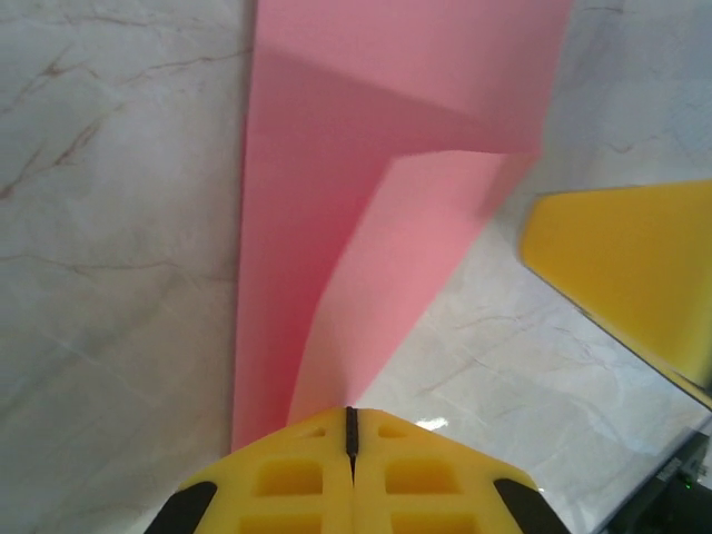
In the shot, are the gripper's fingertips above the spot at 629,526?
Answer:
Yes.
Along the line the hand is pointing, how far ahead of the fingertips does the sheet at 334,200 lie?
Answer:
Approx. 2.6 cm.
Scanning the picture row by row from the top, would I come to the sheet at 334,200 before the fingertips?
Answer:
Yes.
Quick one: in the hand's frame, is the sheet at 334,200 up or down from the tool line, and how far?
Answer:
Up 4.3 cm.
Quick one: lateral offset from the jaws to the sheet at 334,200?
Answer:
Left 0.4 cm.
